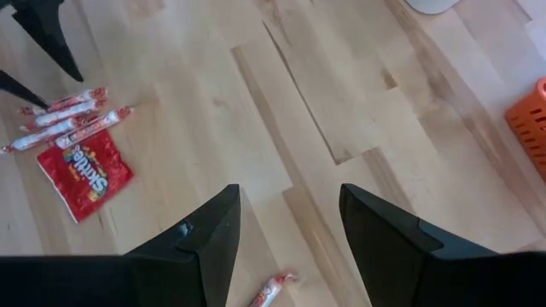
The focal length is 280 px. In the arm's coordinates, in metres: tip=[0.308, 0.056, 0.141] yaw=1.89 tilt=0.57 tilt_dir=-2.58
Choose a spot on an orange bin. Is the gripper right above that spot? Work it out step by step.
Orange bin: at (525, 114)
Going straight down, the gripper lands at: (308, 203)
Error right in the picture ≈ 0.181 m
Error up in the picture ≈ 0.072 m
Picture right, in the arm's axes = (cos(yaw), sin(yaw)) = (cos(1.89), sin(1.89)) = (-0.314, 0.949)
Picture up, in the arm's axes = (-sin(yaw), cos(yaw)) = (-0.949, -0.314)
Move = error right × picture right + error up × picture up = 0.181 × (-0.314, 0.949) + 0.072 × (-0.949, -0.314) = (-0.125, 0.149) m
New position = tip + move = (0.308, 0.056) + (-0.125, 0.149) = (0.183, 0.205) m
Distance to move = √((-0.125)² + 0.149²) = 0.194 m
Lined up (within 0.02 m)? 0.194 ≥ 0.02, so no
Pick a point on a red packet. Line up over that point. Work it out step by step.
Red packet: at (88, 171)
Going straight down, the gripper lands at: (308, 203)
Error right in the picture ≈ -0.212 m
Error up in the picture ≈ 0.030 m
Picture right, in the arm's axes = (cos(yaw), sin(yaw)) = (cos(1.89), sin(1.89)) = (-0.314, 0.949)
Picture up, in the arm's axes = (-sin(yaw), cos(yaw)) = (-0.949, -0.314)
Move = error right × picture right + error up × picture up = -0.212 × (-0.314, 0.949) + 0.030 × (-0.949, -0.314) = (0.038, -0.211) m
New position = tip + move = (0.308, 0.056) + (0.038, -0.211) = (0.346, -0.155) m
Distance to move = √(0.038² + (-0.211)²) = 0.214 m
Lined up before the move (within 0.02 m)? 0.214 ≥ 0.02, so no
